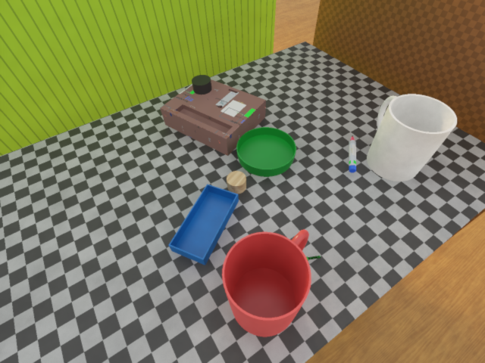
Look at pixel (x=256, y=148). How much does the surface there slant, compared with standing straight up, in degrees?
90
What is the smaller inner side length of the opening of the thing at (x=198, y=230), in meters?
0.06
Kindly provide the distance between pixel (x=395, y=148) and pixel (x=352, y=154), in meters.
0.09
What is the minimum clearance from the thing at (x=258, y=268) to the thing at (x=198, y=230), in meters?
0.05
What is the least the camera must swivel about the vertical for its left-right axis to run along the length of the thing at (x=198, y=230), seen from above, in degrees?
67
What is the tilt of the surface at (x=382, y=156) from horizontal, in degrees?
88
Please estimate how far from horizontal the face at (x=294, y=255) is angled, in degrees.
89
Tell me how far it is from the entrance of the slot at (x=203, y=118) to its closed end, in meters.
0.01
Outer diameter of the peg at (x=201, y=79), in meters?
0.04
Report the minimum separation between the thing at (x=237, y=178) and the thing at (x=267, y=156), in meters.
0.02
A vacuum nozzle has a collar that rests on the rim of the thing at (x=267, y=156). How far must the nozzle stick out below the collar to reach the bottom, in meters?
0.02
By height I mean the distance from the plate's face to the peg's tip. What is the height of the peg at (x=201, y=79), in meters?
0.02
